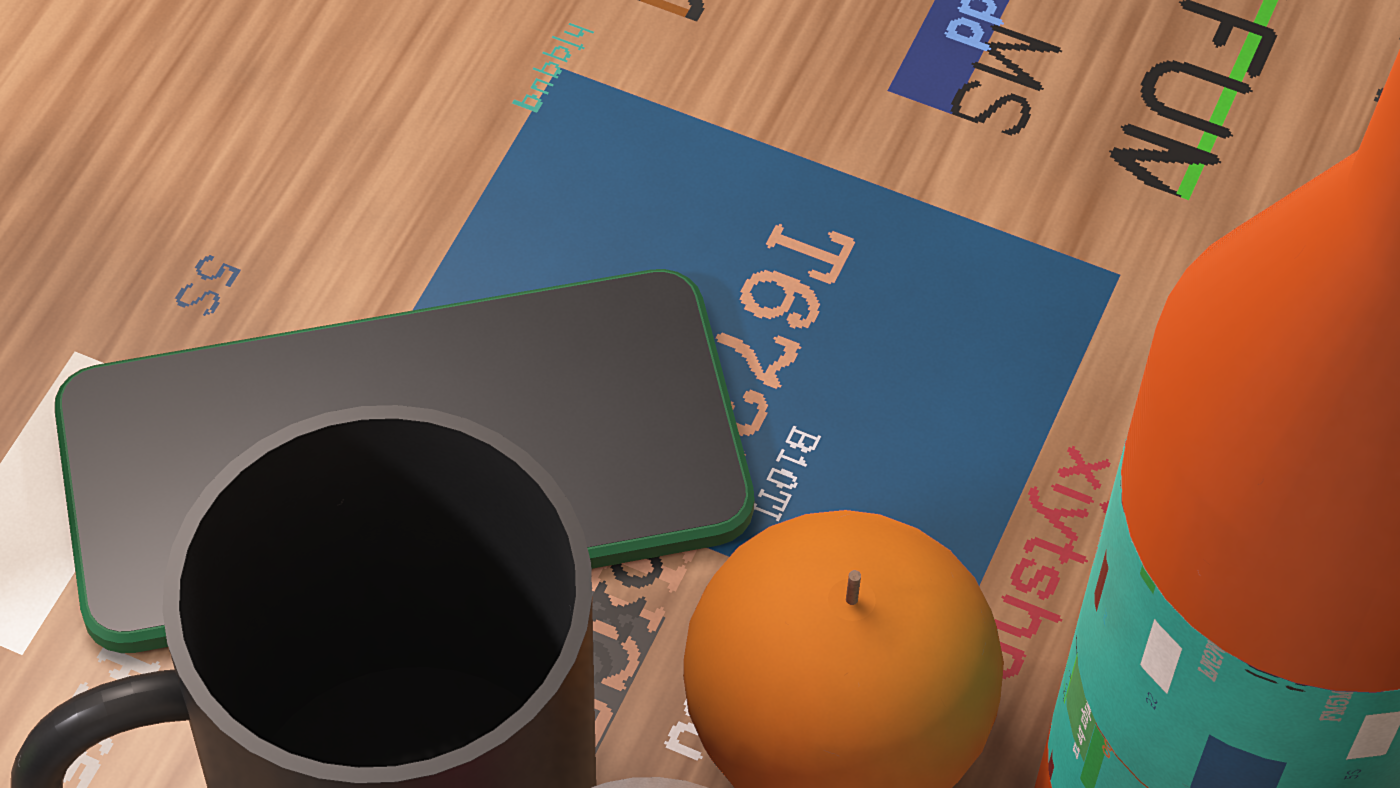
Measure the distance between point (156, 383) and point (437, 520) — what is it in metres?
0.118

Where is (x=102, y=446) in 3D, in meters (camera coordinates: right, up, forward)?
(-0.136, -0.012, 0.703)

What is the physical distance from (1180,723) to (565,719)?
114mm

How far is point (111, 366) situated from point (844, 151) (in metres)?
0.186

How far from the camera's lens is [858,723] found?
2.030 ft

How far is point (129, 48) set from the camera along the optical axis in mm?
774

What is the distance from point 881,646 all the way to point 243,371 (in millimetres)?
179

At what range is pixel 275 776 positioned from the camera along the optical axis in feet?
1.827

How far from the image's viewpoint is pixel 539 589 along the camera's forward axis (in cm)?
62.1

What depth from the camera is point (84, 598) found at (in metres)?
0.682

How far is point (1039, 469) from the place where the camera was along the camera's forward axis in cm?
71.4

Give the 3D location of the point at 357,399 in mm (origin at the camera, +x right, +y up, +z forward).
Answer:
(-79, -1, 711)

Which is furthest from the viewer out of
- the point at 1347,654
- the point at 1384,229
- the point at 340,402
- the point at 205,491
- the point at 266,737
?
the point at 340,402

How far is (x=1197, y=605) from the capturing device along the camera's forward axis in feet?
1.697

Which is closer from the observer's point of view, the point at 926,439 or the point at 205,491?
the point at 205,491

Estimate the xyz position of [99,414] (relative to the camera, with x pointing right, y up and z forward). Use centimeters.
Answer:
(-13.8, -0.5, 70.7)

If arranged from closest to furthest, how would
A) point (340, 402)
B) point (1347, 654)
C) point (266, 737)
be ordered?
point (1347, 654) < point (266, 737) < point (340, 402)

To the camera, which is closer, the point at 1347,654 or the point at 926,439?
the point at 1347,654

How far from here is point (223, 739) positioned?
0.558m

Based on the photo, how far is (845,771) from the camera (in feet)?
2.042

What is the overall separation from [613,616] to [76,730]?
0.502 feet

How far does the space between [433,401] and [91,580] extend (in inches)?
3.45
